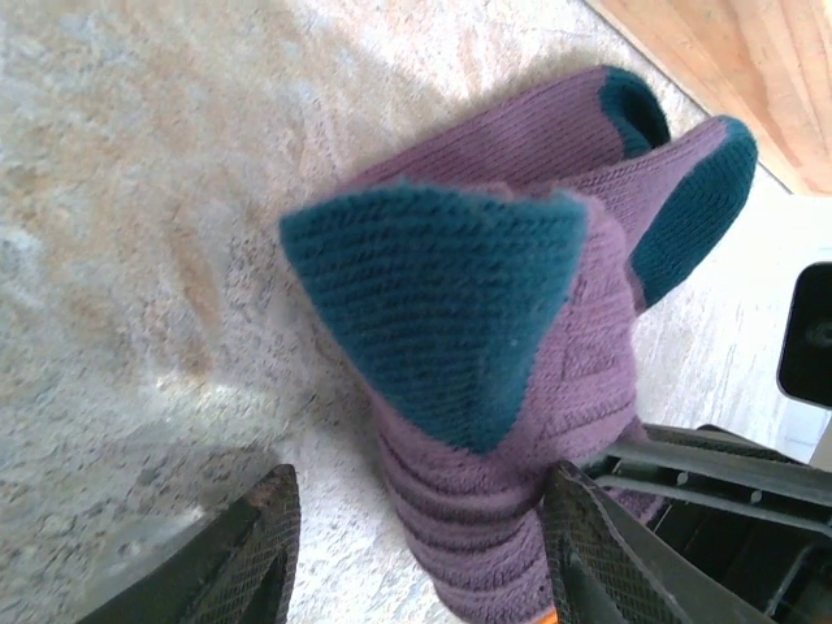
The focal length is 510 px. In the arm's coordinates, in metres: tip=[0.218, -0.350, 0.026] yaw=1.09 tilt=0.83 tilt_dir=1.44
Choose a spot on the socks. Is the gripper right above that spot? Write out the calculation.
Socks: pixel (520, 389)
Spot straight below the gripper: (421, 489)
Gap right in the picture ≈ 0.014 m
Gap up in the picture ≈ 0.019 m
Picture right, in the arm's axes = (cos(yaw), sin(yaw)) = (cos(1.09), sin(1.09)) = (0.462, 0.887)
Picture up, in the arm's axes = (-sin(yaw), cos(yaw)) = (-0.887, 0.462)
Move = gap right × picture right + gap up × picture up = 0.014 × (0.462, 0.887) + 0.019 × (-0.887, 0.462) = (-0.010, 0.021) m
Target = tip + move = (0.218, -0.350) + (-0.010, 0.021) = (0.208, -0.329) m
Length of the move = √((-0.010)² + 0.021²) = 0.023 m
Lined up (within 0.02 m)? 0.023 ≥ 0.02, so no
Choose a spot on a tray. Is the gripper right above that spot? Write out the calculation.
Tray: pixel (741, 51)
Spot straight below the gripper: (421, 489)
Gap right in the picture ≈ 0.134 m
Gap up in the picture ≈ 0.098 m
Picture right, in the arm's axes = (cos(yaw), sin(yaw)) = (cos(1.09), sin(1.09)) = (0.462, 0.887)
Picture up, in the arm's axes = (-sin(yaw), cos(yaw)) = (-0.887, 0.462)
Move = gap right × picture right + gap up × picture up = 0.134 × (0.462, 0.887) + 0.098 × (-0.887, 0.462) = (-0.025, 0.164) m
Target = tip + move = (0.218, -0.350) + (-0.025, 0.164) = (0.193, -0.186) m
Length of the move = √((-0.025)² + 0.164²) = 0.166 m
Lined up (within 0.02 m)? 0.166 ≥ 0.02, so no
